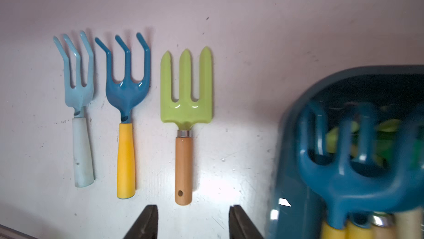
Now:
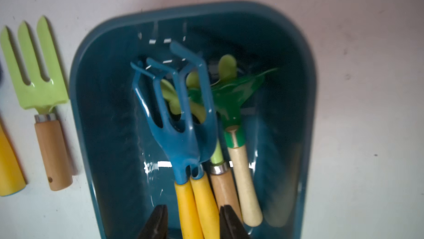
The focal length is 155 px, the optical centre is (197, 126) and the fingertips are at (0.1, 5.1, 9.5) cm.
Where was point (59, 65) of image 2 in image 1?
[211, 89]
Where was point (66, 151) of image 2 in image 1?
[191, 167]
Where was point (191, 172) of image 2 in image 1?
[353, 218]
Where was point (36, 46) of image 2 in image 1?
[193, 70]
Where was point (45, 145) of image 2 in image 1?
[183, 160]
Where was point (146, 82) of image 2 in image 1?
[313, 120]
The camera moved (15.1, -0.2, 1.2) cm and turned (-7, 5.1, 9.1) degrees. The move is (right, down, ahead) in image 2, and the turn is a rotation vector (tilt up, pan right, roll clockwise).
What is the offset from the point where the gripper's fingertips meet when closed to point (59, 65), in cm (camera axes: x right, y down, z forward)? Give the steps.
Match in image 1: (211, 89)
Lens distortion: small
Without the rotation = (211, 89) rotated by (7, -5.1, -9.1) degrees = (190, 68)
Disparity in x = 190 − 59 = 131 px
Pixels from centre = 190 − 197 = -7 px
Depth = (focal length × move right − pixels from centre × move ahead) ÷ disparity = (155 × 15.1 − (-7) × 1.2) ÷ 131 = (2340.5 − (-8.4)) ÷ 131 = 2348.9 ÷ 131 = 17.9 cm
Right of the camera ≈ -15.9 cm
Down from the camera ≈ -6.6 cm
Offset = (right, down, depth) − fingertips = (-15.9, -6.6, 17.9) − (0.1, 5.1, 9.5) = (-16.0, -11.7, 8.4) cm
Would closing now pinch that exact spot? no
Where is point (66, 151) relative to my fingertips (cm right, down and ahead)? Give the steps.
Match in image 1: (191, 167)
Lens distortion: small
Without the rotation = (191, 167) rotated by (7, -5.1, -9.1) degrees = (182, 149)
Disparity in x = 182 − 66 = 116 px
Pixels from centre = 182 − 197 = -15 px
Depth = (focal length × move right − pixels from centre × move ahead) ÷ disparity = (155 × 15.1 − (-15) × 1.2) ÷ 116 = (2340.5 − (-18)) ÷ 116 = 2358.5 ÷ 116 = 20.3 cm
Right of the camera ≈ -17.1 cm
Down from the camera ≈ 3.1 cm
Offset = (right, down, depth) − fingertips = (-17.1, 3.1, 20.3) − (0.1, 5.1, 9.5) = (-17.2, -2.0, 10.8) cm
Would closing now pinch that exact spot? no
